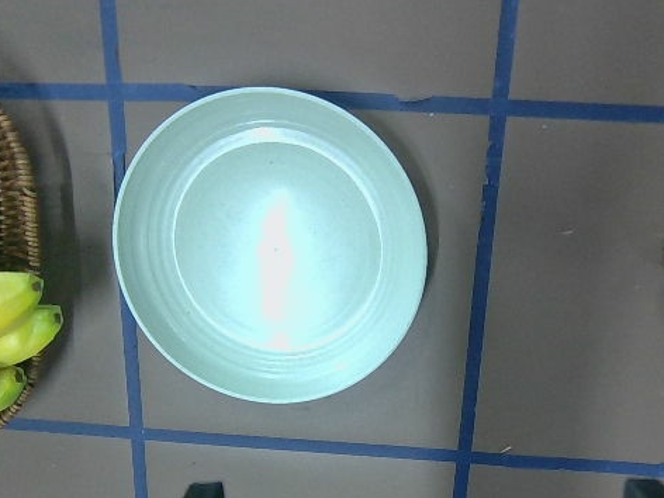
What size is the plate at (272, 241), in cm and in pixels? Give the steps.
True span ≈ 19.9 cm
Edge pixels: (269, 87), (269, 401)
Apparent span = 401 − 87 = 314 px
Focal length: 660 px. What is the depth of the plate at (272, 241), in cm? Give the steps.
Distance from the camera = focal length × true span ÷ apparent span = 660 × 19.9 ÷ 314 = 41.8 cm
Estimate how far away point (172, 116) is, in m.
0.41
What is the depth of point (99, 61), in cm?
40.8
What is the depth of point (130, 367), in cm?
47.0
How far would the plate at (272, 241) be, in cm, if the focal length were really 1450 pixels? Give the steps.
Distance from the camera = focal length × true span ÷ apparent span = 1450 × 19.9 ÷ 314 = 91.9 cm
